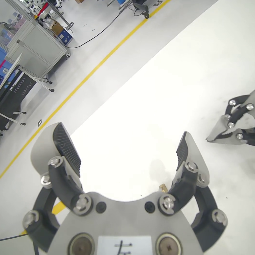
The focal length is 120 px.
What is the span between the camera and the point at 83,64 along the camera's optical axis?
2.081 m

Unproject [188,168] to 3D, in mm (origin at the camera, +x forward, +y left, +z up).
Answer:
(80, -43, -29)

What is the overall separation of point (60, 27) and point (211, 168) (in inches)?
157.55

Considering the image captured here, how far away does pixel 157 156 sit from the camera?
0.314m

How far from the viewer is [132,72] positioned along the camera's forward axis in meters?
1.442

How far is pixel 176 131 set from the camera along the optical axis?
30.9 centimetres

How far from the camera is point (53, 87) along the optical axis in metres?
2.360

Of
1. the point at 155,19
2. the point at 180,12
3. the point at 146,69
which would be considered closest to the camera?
the point at 146,69

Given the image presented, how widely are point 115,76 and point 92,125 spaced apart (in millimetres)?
1297

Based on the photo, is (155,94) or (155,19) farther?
(155,19)

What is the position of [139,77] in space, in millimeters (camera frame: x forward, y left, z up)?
(427, -45, 185)

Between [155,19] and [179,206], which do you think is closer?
[179,206]

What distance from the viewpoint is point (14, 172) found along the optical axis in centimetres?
209.4

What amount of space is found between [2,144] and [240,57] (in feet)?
14.649

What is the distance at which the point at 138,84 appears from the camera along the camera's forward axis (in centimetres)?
41.8

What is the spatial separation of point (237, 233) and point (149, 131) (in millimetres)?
292

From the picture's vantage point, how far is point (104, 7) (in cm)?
258.5
